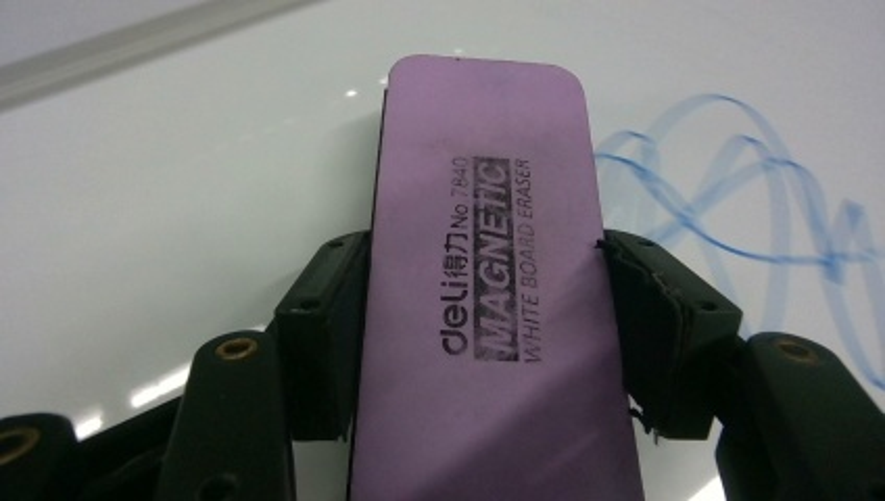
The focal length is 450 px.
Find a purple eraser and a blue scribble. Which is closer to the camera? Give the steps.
Purple eraser: pixel (493, 420), depth: about 7.4 cm
Blue scribble: pixel (629, 151), depth: about 14.5 cm
Compare the depths: 7.4 < 14.5
Closer: purple eraser
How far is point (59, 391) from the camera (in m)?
0.107
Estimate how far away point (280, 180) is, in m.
0.133
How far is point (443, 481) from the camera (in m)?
0.071
